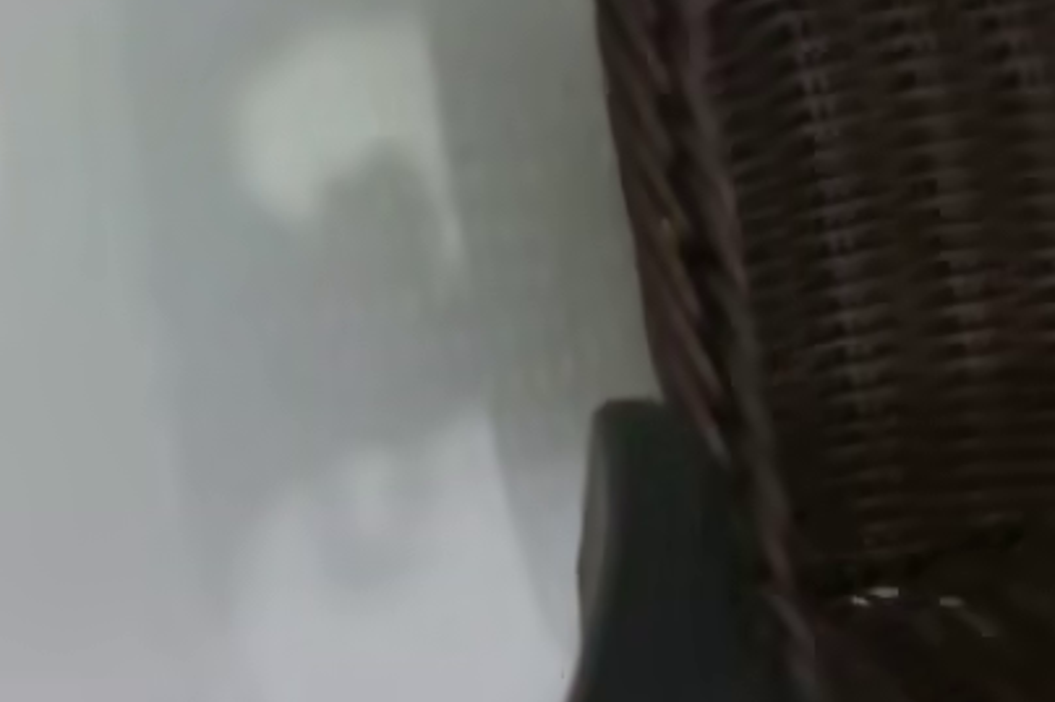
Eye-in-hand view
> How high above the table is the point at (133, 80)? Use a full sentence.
The point at (133, 80) is 0.000 m above the table.
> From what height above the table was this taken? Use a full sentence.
The camera is 0.338 m above the table.
